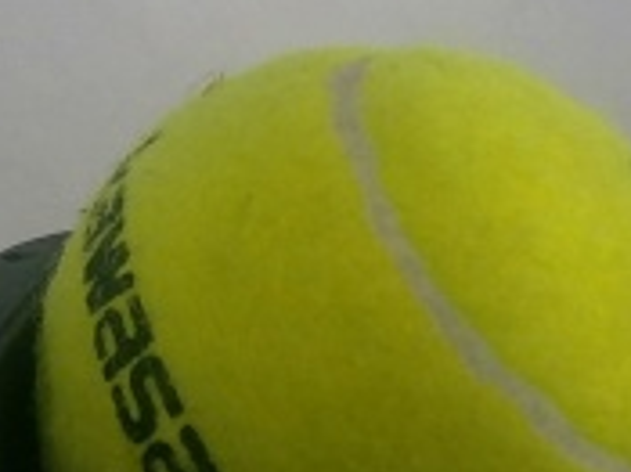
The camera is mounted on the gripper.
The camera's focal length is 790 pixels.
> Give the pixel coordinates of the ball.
[384, 380]
